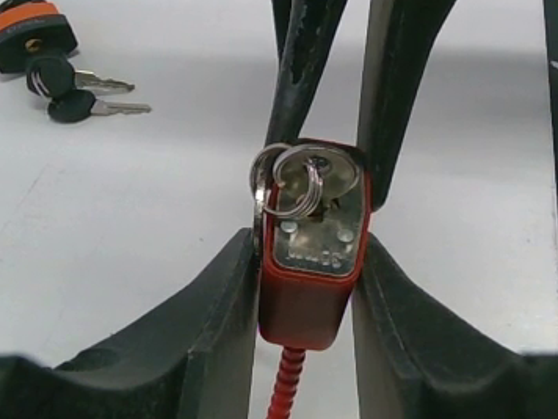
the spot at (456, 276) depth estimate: 0.236 m
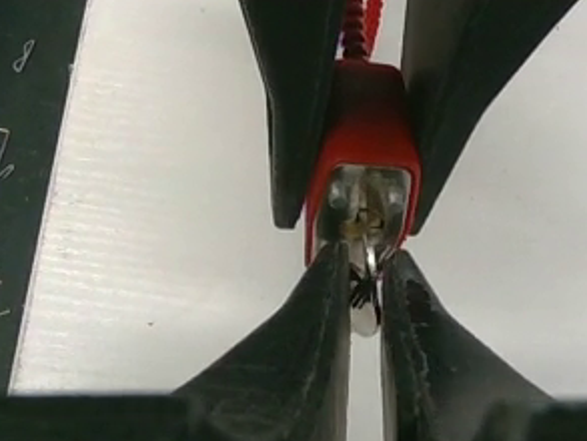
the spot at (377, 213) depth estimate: 0.148 m
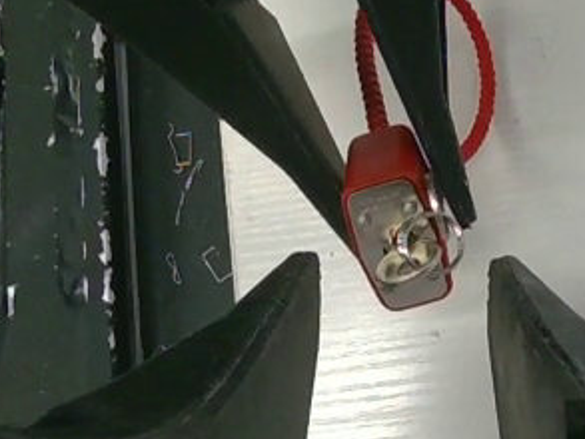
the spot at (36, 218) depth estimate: 0.300 m
